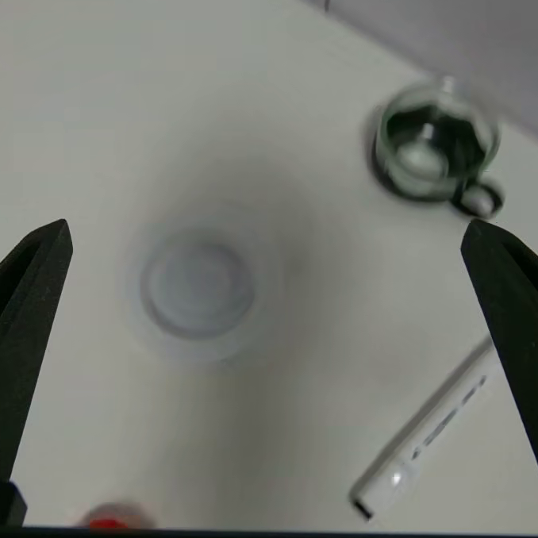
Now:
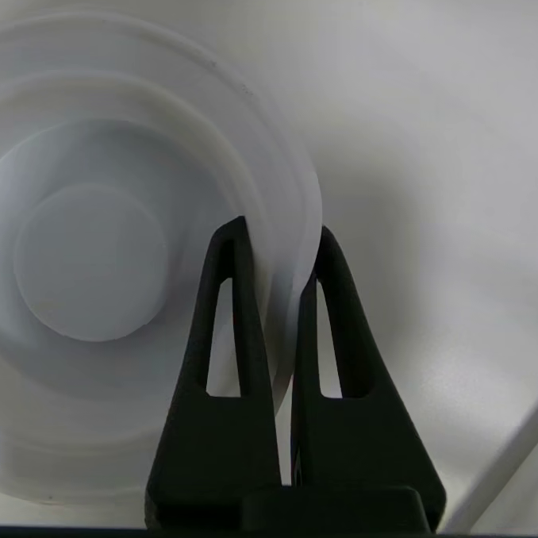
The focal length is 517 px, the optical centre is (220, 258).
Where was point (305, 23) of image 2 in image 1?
[339, 229]
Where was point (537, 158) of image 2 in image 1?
[435, 293]
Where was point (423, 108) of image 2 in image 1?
[386, 267]
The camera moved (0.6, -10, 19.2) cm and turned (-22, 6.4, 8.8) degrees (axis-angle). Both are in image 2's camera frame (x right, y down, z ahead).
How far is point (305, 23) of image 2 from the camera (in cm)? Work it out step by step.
Match in image 1: (339, 229)
Lens distortion: small
Corrected for the turn = (339, 229) rotated by (22, -6.4, -8.8) degrees = (266, 2)
Parallax in x = 266 - 305 = -39 px
Pixels from centre = 266 - 220 = 46 px
Depth = (focal length * move right - pixels from centre * move ahead) / parallax = (517 * 0.6 - 46 * 19.2) / (-39) = (310.2 - 883.2) / (-39) = -573 / (-39) = 14.7 cm
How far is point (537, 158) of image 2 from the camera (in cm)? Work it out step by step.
Match in image 1: (435, 293)
Lens distortion: small
Corrected for the turn = (435, 293) rotated by (22, -6.4, -8.8) degrees = (368, 61)
Parallax in x = 368 - 537 = -169 px
Pixels from centre = 368 - 220 = 148 px
Depth = (focal length * move right - pixels from centre * move ahead) / parallax = (517 * 0.6 - 148 * 19.2) / (-169) = (310.2 - 2841.6) / (-169) = -2531.4 / (-169) = 15.0 cm
